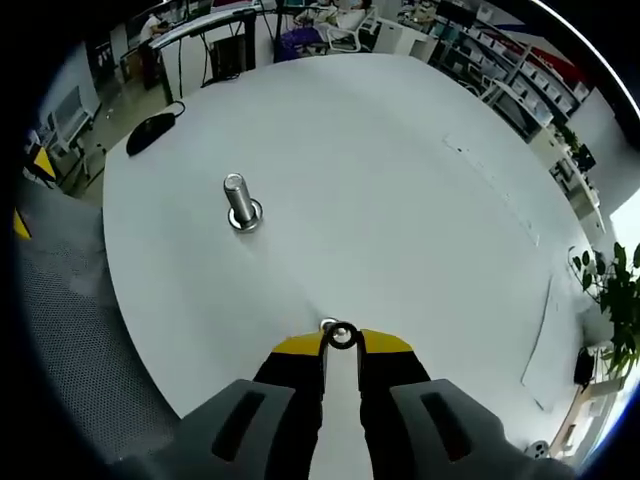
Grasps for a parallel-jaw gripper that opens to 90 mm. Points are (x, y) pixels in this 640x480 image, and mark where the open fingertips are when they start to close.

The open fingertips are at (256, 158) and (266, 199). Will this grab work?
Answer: No

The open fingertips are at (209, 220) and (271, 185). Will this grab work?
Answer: Yes

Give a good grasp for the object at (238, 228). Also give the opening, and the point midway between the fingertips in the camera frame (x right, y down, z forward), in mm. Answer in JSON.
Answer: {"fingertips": [[221, 212], [261, 194]], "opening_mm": 41, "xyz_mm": [-83, -33, 177]}

